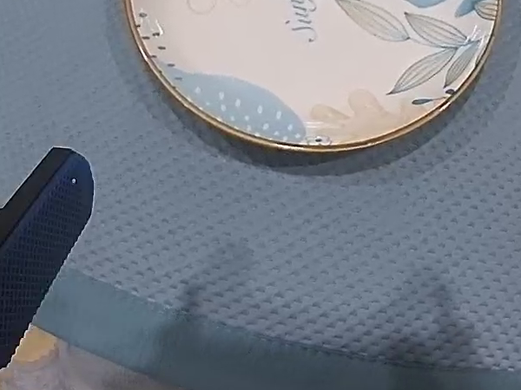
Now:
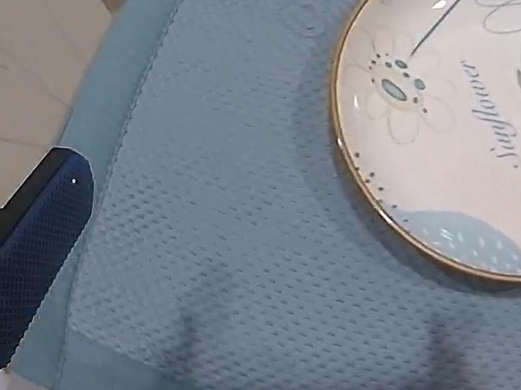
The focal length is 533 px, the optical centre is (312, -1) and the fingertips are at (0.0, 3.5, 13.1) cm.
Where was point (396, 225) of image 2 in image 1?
[168, 85]
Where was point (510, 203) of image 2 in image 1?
[299, 75]
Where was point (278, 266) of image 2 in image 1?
[76, 126]
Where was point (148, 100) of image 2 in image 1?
out of view
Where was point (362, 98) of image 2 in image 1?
out of view
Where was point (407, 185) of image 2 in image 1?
[193, 51]
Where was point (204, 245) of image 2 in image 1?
[20, 107]
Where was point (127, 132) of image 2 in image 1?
out of view
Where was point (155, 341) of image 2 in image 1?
out of view
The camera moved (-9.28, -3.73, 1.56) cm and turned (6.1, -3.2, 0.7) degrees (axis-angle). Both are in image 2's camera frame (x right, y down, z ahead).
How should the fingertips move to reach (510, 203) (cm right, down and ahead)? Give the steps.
Same point in image 1: (299, 75)
Lens distortion: too large to triangulate
Estimated depth ≈ 24.5 cm
Right of the camera ≈ 10.1 cm
Down from the camera ≈ 10.5 cm
Offset = (right, down, depth) − fingertips = (10.1, 10.5, 24.5) − (0.0, 3.5, 13.1) = (10.1, 7.0, 11.4) cm
Is that point where the fingertips would close? no
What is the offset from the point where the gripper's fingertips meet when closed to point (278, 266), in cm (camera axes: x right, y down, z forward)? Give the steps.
Same point in image 1: (76, 126)
Lens distortion: too large to triangulate
Estimated depth ≈ 23.8 cm
Right of the camera ≈ -1.7 cm
Down from the camera ≈ 13.2 cm
Offset = (right, down, depth) − fingertips = (-1.7, 13.2, 23.8) − (0.0, 3.5, 13.1) = (-1.7, 9.7, 10.7) cm
Is that point where the fingertips would close? no
